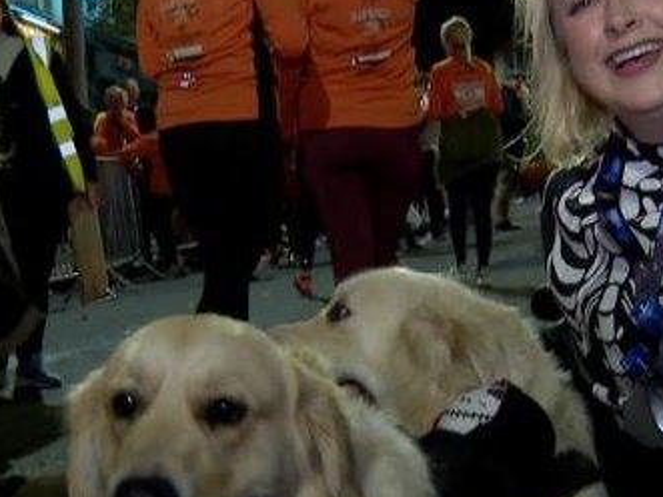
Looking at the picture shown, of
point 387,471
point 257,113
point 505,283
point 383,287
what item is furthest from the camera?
point 505,283

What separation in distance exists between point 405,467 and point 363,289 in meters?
0.78

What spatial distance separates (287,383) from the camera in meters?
2.47

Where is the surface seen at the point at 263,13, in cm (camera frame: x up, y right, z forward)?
(91, -26, 612)

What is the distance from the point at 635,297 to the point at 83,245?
3.82m

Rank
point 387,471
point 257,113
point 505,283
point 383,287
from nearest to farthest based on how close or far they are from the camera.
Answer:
1. point 387,471
2. point 383,287
3. point 257,113
4. point 505,283

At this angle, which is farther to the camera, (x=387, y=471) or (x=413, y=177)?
(x=413, y=177)

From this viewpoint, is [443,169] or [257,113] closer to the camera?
[257,113]

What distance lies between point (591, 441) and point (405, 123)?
11.3 feet

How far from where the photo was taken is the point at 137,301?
39.6 ft

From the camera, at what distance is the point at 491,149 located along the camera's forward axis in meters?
12.5

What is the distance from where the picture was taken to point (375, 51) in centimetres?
622

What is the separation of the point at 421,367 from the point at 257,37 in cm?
322

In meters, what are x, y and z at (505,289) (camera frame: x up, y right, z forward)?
(-0.28, 1.19, 10.69)

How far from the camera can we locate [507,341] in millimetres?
3154

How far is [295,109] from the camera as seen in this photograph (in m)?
6.25

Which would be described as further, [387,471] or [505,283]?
[505,283]

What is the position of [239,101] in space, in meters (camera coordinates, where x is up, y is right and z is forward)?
(0.57, -0.36, 6.09)

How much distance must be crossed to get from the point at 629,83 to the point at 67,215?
17.0 feet

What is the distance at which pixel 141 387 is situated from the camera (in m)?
2.52

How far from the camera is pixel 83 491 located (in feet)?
8.17

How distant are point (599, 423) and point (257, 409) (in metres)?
0.94

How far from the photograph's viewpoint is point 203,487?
232cm
